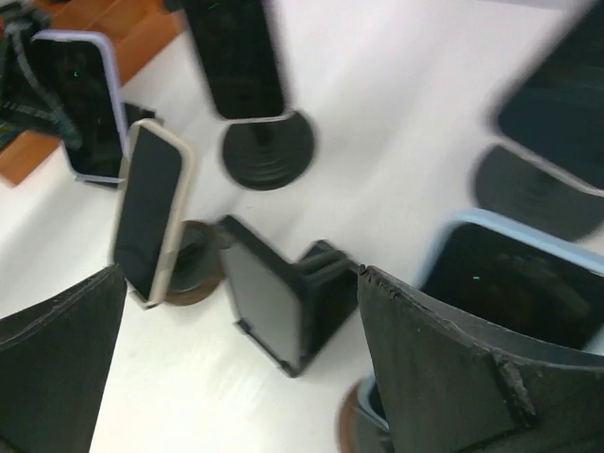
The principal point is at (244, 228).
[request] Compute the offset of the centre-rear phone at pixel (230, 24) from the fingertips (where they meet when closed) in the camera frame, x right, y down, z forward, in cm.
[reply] [-0.8, -16.1, 13.7]
